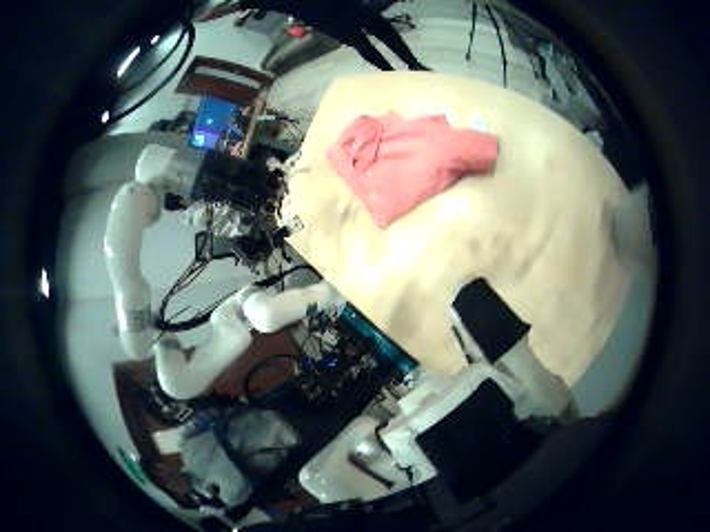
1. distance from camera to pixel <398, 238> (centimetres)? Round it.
41
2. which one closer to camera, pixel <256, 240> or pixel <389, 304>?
pixel <256, 240>
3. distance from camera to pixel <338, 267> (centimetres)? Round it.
55
